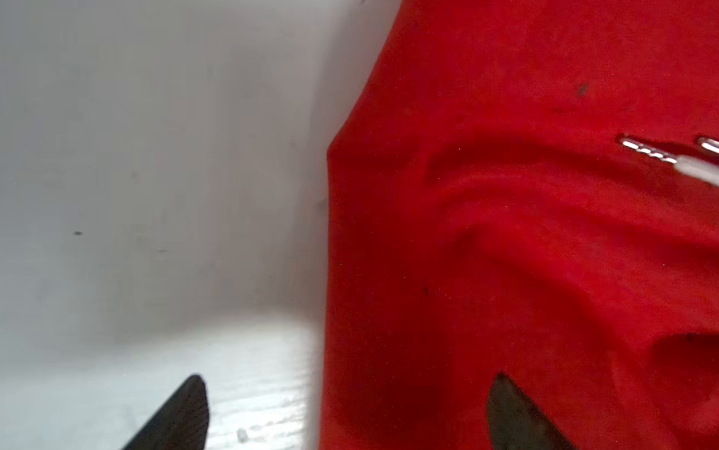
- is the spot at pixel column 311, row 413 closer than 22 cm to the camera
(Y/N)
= Y.
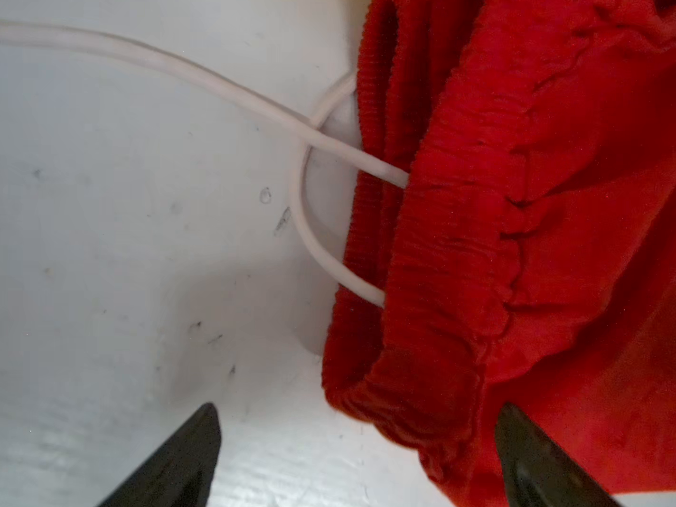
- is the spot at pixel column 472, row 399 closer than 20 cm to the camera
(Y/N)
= Y.
